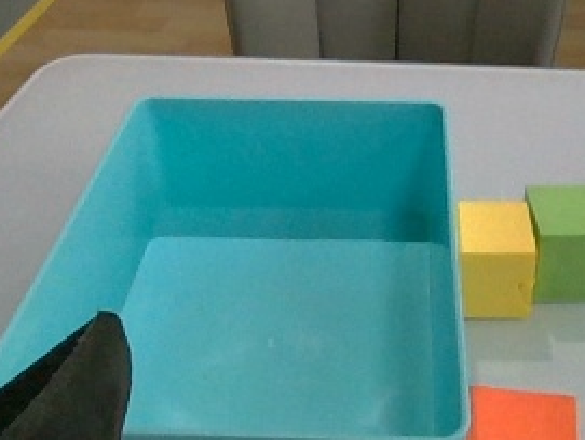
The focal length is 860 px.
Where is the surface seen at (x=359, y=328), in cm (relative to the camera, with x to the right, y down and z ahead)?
(4.7, 7.4, 59.3)

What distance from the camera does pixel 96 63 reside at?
98.7 cm

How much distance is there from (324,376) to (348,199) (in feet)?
0.59

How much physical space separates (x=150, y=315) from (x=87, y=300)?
0.07 meters

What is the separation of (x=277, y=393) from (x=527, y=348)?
169mm

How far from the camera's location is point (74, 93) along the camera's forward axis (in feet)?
3.03

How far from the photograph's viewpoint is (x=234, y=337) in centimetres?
59.3

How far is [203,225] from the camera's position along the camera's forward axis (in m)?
0.70

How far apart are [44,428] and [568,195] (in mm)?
559

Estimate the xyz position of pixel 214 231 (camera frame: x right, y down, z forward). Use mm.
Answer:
(-60, 9, 693)

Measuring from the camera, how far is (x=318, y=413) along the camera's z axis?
535mm

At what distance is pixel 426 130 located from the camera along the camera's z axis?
64.6 cm

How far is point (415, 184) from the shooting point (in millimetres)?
676

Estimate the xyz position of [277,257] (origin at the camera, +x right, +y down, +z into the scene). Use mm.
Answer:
(-10, 28, 660)

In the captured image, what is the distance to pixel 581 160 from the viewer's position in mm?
760

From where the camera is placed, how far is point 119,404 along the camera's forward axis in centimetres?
10.3

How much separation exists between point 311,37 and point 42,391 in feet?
3.36
